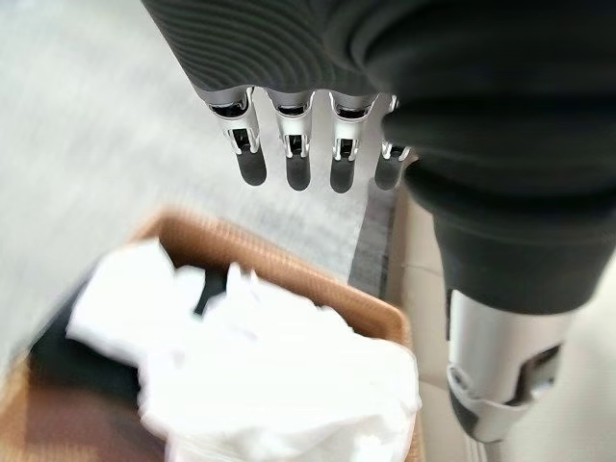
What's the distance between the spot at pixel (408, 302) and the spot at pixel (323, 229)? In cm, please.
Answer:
40 cm.
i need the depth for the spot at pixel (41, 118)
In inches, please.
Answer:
27 in.
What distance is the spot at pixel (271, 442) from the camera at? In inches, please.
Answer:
10 in.
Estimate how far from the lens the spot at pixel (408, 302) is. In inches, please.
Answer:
20 in.
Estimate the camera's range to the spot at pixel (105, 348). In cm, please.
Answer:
27 cm.
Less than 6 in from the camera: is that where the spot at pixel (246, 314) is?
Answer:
No.
